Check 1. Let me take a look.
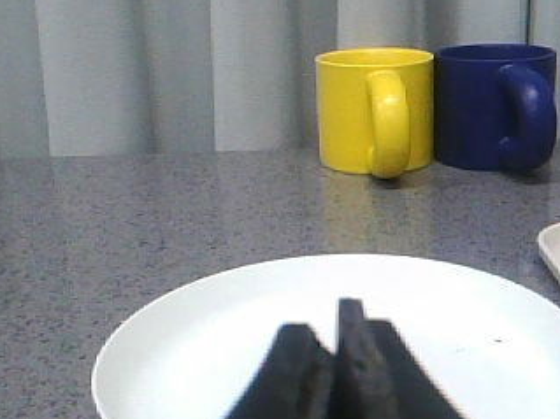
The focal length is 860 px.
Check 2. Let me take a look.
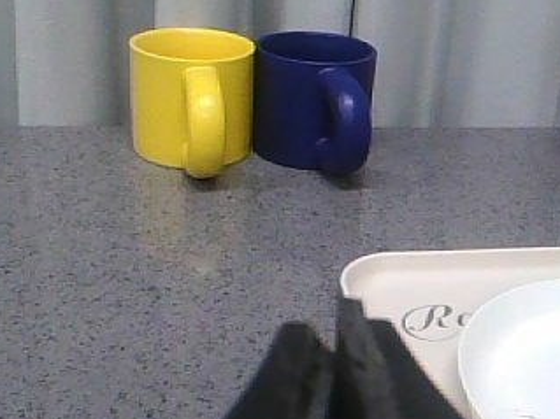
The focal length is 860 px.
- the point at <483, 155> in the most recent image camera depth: 66.6 centimetres.
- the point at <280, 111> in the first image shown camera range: 70.9 centimetres.
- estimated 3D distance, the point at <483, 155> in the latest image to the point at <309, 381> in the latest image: 59.0 centimetres.
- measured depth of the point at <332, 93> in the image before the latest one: 62.2 centimetres.
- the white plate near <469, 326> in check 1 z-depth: 37.4 centimetres.
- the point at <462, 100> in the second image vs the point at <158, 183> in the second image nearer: The point at <158, 183> in the second image.
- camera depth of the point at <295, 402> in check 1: 9.7 centimetres.
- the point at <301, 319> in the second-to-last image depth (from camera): 39.7 centimetres.
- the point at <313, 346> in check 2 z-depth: 11.0 centimetres.
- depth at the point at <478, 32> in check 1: 67.3 centimetres.
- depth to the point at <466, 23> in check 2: 69.2 centimetres.
